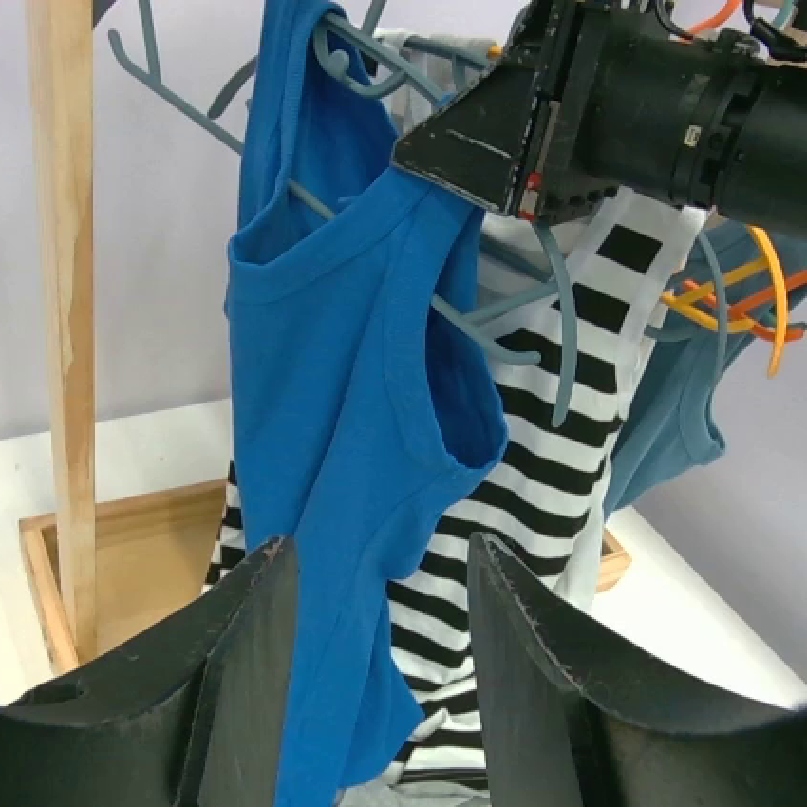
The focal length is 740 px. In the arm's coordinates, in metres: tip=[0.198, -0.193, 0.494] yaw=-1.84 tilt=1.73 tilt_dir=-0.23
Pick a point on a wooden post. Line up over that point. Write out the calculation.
Wooden post: pixel (69, 314)
Going straight down, the gripper lands: below the picture
Error right in the picture ≈ -0.139 m
Error up in the picture ≈ 0.229 m
Picture right, in the arm's axes = (cos(yaw), sin(yaw)) = (cos(-1.84), sin(-1.84)) = (-0.266, -0.964)
Picture up, in the arm's axes = (-sin(yaw), cos(yaw)) = (0.964, -0.266)
Move = error right × picture right + error up × picture up = -0.139 × (-0.266, -0.964) + 0.229 × (0.964, -0.266) = (0.258, 0.073) m
Goal = tip + move = (0.198, -0.193) + (0.258, 0.073) = (0.456, -0.120) m
Length of the move = √(0.258² + 0.073²) = 0.268 m
Lined up before moving (within 0.02 m)? 0.268 ≥ 0.02, so no
